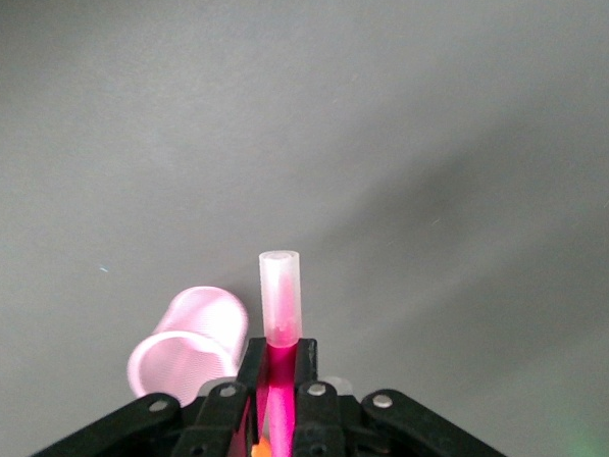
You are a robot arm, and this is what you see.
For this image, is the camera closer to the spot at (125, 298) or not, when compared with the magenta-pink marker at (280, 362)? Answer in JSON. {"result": false}
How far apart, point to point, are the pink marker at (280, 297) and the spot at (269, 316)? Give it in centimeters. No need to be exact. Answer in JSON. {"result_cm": 1}
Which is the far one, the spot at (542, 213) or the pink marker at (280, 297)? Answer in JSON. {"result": "spot at (542, 213)"}
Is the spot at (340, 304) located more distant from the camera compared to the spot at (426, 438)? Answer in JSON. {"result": true}
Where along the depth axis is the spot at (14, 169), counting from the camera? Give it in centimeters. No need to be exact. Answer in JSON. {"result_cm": 39}
